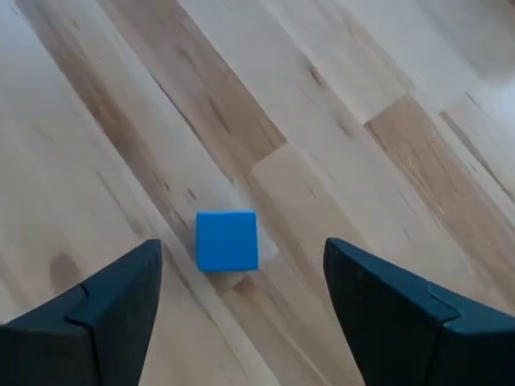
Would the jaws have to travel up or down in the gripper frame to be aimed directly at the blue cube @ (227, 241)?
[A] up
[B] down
[B]
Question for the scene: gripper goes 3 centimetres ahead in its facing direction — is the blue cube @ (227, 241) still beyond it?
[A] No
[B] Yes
[B]
